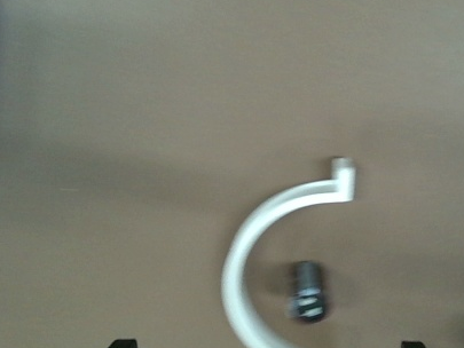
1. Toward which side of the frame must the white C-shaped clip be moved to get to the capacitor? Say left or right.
right
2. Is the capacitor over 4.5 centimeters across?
nope
